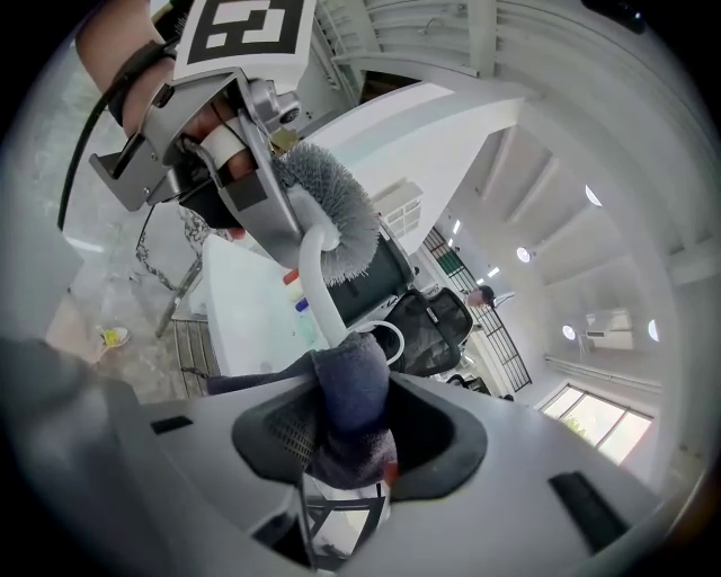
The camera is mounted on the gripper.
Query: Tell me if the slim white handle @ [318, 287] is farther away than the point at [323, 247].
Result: No
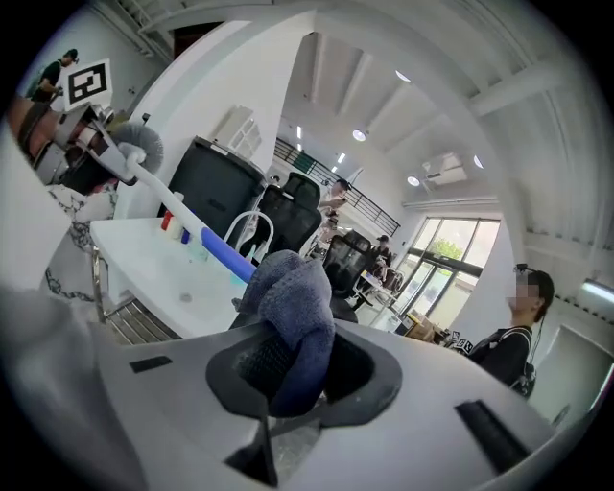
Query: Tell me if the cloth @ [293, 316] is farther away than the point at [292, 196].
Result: No
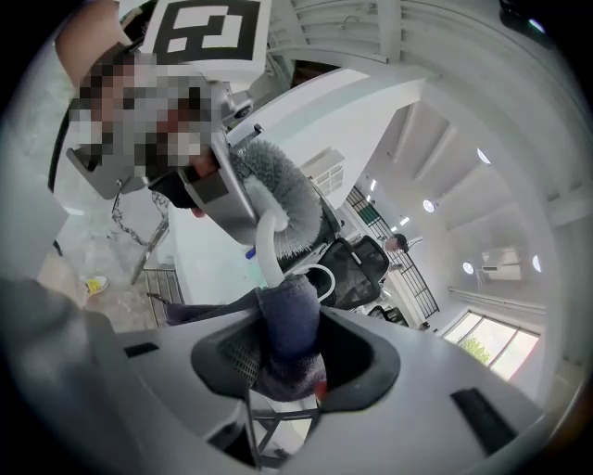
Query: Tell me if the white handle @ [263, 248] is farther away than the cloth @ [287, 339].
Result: Yes
